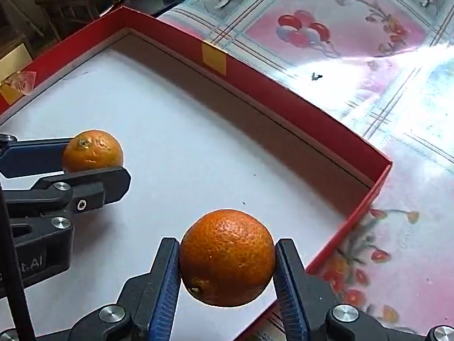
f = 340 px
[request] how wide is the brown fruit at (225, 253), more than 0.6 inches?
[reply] yes
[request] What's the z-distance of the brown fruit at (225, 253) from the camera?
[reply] 10.4 centimeters from the camera.
